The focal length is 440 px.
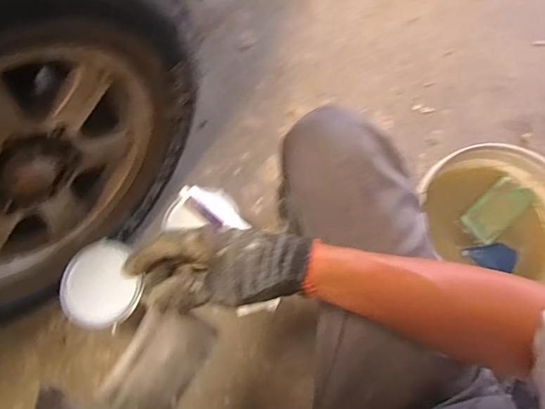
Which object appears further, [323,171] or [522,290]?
[323,171]

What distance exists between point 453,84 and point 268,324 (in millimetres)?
709

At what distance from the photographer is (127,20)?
1.879 ft

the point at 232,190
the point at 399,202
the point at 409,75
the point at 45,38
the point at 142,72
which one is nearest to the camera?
the point at 399,202

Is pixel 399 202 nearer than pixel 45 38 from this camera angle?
Yes

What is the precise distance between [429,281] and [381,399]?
0.16 metres

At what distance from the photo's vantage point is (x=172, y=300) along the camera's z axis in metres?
0.35

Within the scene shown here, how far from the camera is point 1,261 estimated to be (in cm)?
66.8

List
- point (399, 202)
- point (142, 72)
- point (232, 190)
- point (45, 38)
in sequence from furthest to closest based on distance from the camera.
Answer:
point (232, 190) → point (142, 72) → point (45, 38) → point (399, 202)

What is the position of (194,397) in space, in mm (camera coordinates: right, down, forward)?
(-136, 338, 770)

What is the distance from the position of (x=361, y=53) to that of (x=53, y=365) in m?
0.94

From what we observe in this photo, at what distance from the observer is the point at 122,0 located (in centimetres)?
54.1

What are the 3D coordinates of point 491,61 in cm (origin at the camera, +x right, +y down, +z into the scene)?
(52.7, -34.4, 106.1)

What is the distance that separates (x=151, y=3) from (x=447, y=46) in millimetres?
785

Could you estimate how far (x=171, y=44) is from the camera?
67.1 centimetres

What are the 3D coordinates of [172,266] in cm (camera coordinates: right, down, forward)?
(-9.3, 5.7, 40.7)

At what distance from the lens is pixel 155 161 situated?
2.727 feet

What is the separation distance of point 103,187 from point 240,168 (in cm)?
31.2

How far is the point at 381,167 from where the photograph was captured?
458 millimetres

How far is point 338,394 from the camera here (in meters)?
0.45

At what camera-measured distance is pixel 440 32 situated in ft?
3.59

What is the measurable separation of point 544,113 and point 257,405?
89.7cm

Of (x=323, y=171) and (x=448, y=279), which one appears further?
(x=323, y=171)
